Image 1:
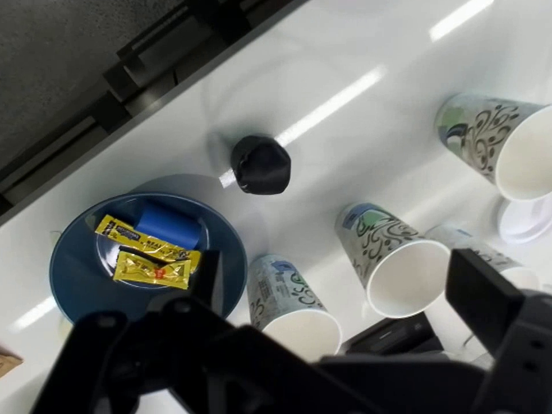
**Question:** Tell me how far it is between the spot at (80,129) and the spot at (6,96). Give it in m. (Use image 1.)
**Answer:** 0.833 m

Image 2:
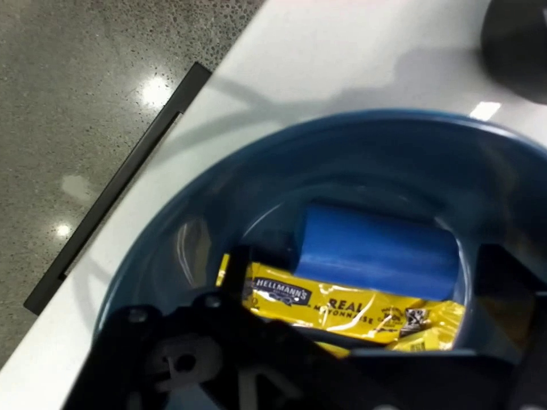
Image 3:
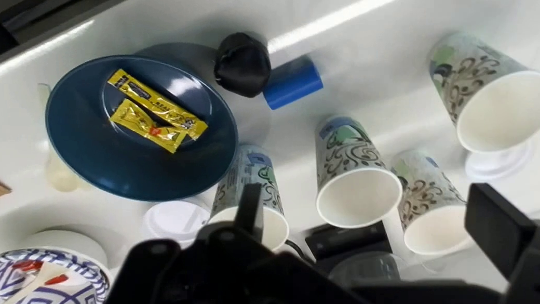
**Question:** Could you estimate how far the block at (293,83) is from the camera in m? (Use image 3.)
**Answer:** 0.389 m

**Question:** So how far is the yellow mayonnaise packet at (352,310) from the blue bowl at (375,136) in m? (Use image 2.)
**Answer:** 0.085 m

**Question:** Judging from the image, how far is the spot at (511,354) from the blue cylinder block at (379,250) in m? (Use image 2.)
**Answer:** 0.086 m

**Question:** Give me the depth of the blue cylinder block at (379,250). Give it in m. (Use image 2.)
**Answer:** 0.156 m

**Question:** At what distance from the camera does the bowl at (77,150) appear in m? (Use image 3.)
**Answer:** 0.401 m

